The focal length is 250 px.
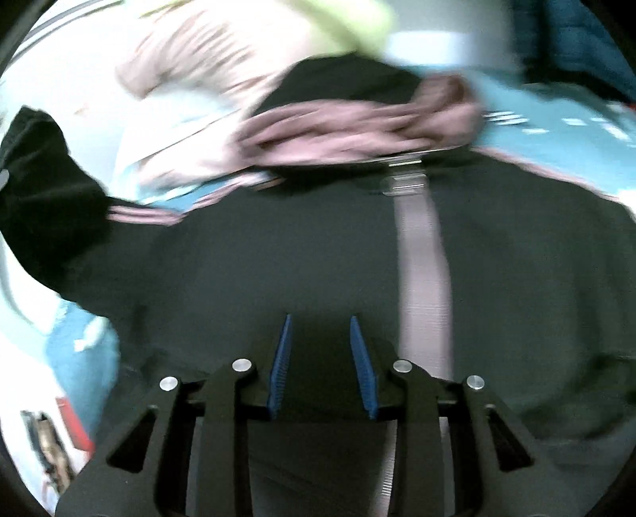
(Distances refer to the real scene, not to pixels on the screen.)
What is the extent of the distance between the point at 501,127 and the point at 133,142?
741 mm

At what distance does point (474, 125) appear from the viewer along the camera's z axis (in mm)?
207

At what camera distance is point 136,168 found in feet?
1.348

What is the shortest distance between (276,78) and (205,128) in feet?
0.547

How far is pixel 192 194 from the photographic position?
1.462ft

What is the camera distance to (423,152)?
0.231m

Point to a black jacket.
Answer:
(278,259)

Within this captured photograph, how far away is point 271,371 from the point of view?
0.078 m

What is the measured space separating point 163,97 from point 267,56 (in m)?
0.258

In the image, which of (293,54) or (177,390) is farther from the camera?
(293,54)

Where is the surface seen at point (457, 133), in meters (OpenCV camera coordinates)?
(0.161, -0.146, 0.222)

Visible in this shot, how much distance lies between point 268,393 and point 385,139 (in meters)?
0.300

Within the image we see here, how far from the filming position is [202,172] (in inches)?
15.51

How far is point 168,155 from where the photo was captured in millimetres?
391

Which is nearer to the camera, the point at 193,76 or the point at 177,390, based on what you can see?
the point at 177,390

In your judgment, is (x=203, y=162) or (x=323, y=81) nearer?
(x=323, y=81)

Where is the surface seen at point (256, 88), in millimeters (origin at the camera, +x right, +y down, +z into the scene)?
(-86, -243, 279)

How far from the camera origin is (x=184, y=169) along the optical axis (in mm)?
396
